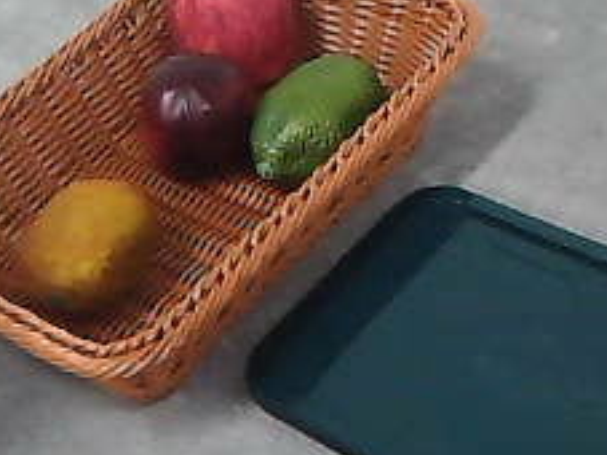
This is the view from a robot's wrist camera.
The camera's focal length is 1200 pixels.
**is the green fruit at (332, 92) thinner than 10 cm across
Return a boolean.**
true

**Give the depth of the green fruit at (332, 92) relative to the camera. In centimetres, please. Digits only.**
58.2

**How long do you think the green fruit at (332, 92) is in centimetres? Digits only.**
7.2

